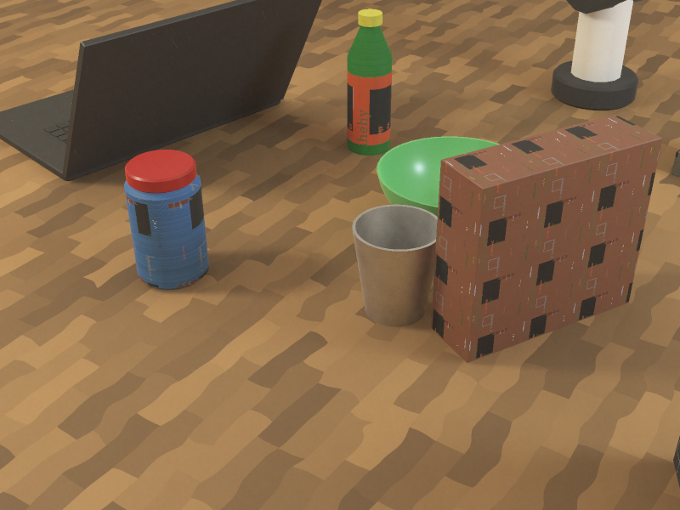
the bottle at [369, 87] distance from viewpoint:
1119 mm
Distance (the laptop at [163, 84], the cup at [394, 270]):
442 mm
the cup at [394, 270] depth (from camera):
810 mm
